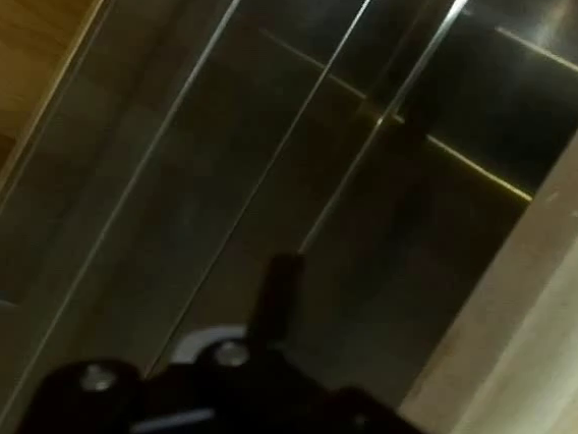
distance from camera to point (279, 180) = 16.2 in
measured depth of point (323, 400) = 3.8 in
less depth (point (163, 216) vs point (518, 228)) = point (518, 228)
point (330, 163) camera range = 15.1 in
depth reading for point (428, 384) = 9.6 in
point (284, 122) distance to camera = 16.8 in
